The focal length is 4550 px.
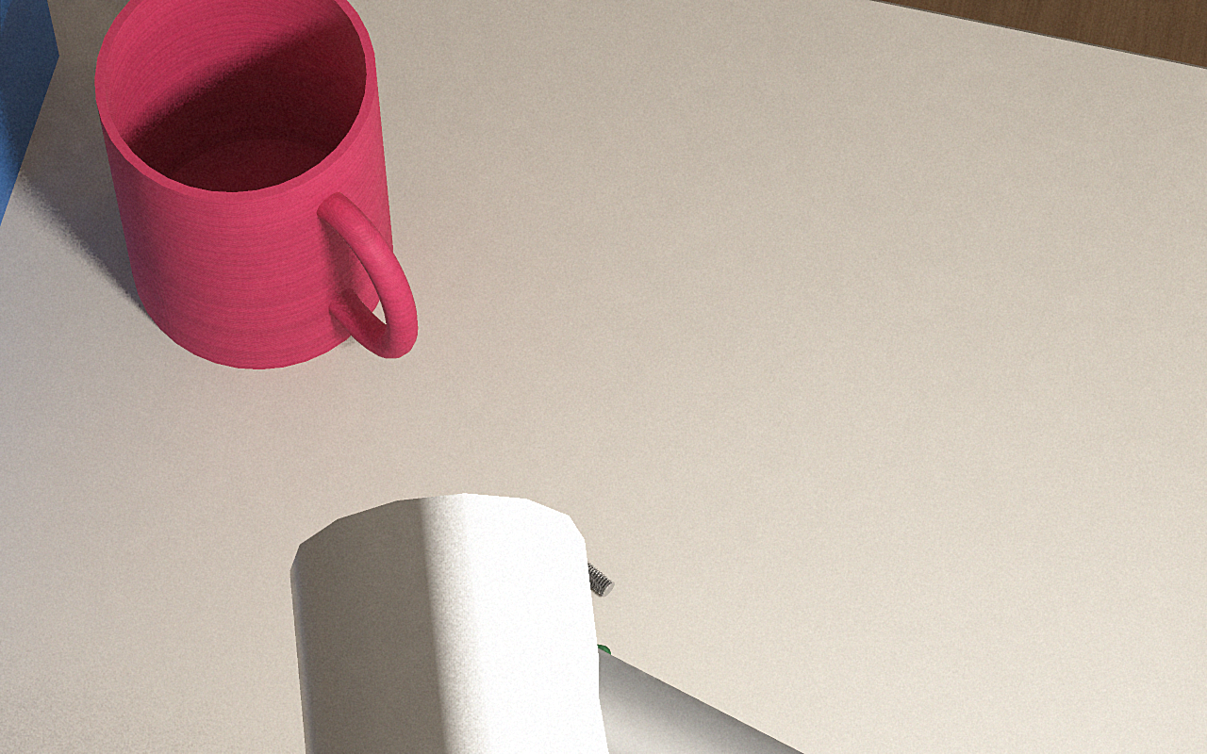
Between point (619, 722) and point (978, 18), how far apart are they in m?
1.285

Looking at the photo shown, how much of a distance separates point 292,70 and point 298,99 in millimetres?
19

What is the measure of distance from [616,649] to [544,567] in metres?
0.394

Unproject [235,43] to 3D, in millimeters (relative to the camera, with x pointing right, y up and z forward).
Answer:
(-116, 105, 1429)

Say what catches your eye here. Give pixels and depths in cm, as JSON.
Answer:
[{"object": "mug", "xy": [249, 132], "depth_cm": 148.1}]

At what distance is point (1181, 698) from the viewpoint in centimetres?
140.4

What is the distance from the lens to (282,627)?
4.643 feet

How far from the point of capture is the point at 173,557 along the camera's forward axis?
1426mm

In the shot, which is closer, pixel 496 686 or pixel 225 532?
pixel 496 686

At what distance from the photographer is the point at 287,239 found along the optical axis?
4.523 ft

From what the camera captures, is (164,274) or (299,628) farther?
(164,274)

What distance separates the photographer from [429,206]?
4.853ft

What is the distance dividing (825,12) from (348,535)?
20.92 inches

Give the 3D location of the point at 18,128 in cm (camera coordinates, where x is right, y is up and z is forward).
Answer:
(-18.9, 8.0, 147.2)

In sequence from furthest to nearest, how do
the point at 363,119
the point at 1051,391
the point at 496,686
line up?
the point at 1051,391 > the point at 363,119 > the point at 496,686

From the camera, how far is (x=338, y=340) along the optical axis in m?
1.455

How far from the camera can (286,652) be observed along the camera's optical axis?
4.631ft

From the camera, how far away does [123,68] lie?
1393mm
